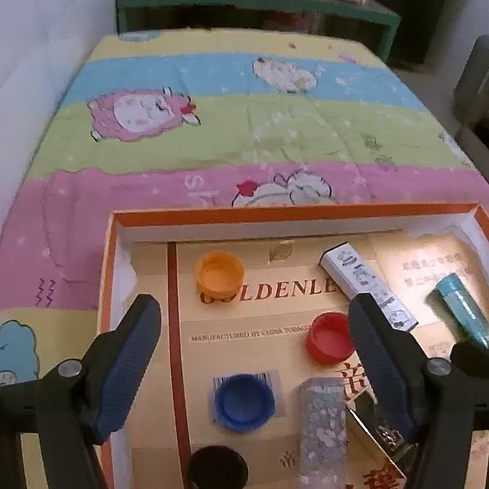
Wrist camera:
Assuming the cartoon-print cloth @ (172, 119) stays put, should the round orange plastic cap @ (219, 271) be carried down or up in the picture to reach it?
up
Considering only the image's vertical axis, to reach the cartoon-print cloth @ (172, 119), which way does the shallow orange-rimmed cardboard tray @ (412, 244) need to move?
up
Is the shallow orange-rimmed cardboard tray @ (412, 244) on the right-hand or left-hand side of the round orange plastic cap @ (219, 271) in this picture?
right
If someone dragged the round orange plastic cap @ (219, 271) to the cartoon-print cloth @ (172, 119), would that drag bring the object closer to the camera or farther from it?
farther
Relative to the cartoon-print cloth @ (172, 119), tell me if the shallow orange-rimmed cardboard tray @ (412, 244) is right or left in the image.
right
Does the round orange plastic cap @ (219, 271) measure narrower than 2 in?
yes
